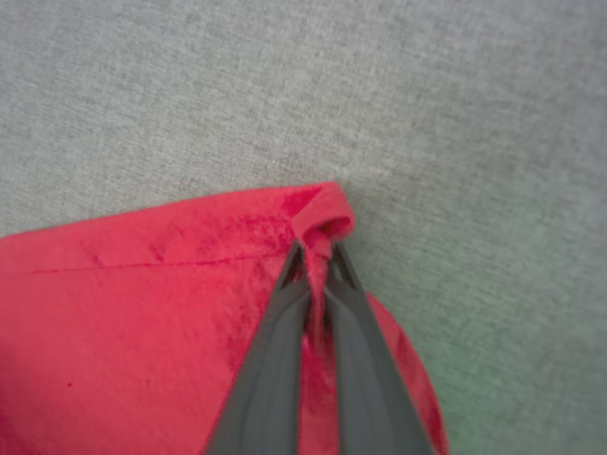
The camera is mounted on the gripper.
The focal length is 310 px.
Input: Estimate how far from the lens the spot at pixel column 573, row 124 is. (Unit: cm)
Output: 8.3
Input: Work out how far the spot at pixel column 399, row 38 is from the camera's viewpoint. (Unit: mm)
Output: 92
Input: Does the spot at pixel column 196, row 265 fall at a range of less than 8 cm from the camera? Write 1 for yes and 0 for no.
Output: 0
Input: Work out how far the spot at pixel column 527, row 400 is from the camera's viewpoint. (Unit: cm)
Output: 9.0
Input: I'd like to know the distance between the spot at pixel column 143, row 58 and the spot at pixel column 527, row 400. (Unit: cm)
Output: 17.0
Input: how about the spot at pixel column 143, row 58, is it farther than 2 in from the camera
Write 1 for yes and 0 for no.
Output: 1
